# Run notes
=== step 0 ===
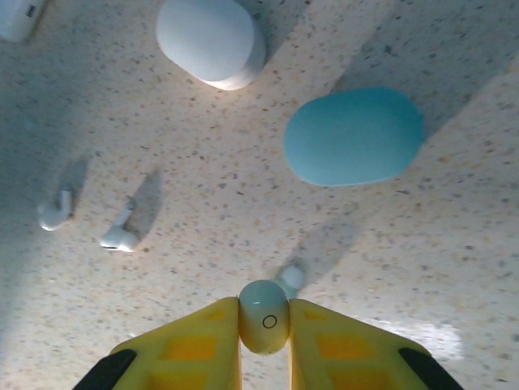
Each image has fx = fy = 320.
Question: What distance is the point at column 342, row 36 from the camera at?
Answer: Approximately 15.7 cm.

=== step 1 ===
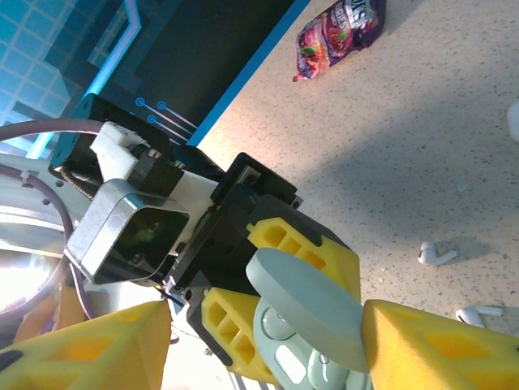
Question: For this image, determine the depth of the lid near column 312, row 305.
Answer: I'd estimate 10.1 cm.

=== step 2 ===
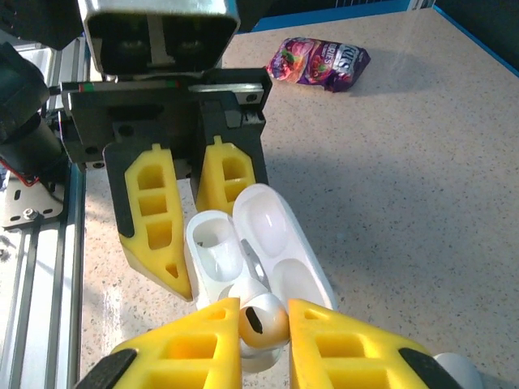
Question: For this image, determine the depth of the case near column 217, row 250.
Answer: I'd estimate 12.1 cm.

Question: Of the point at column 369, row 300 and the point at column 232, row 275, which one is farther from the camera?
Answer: I'd go with the point at column 369, row 300.

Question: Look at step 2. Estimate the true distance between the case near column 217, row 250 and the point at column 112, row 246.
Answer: Around 27.9 cm.

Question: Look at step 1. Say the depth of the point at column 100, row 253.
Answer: I'd estimate 12.8 cm.

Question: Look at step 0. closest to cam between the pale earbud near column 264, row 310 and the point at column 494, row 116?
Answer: Should be the pale earbud near column 264, row 310.

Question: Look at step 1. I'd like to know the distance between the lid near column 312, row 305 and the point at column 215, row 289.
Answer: The distance is about 7.8 cm.

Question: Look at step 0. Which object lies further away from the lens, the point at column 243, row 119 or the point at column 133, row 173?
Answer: The point at column 133, row 173 sits farther back.

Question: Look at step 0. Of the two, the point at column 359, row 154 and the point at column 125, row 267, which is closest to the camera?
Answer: The point at column 359, row 154 is closest.

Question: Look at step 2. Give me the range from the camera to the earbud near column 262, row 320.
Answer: Somewhere near 8.6 cm.

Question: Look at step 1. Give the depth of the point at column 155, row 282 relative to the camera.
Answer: It's about 18.9 cm away.

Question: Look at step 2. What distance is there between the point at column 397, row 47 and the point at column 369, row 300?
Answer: It's about 49.2 cm.

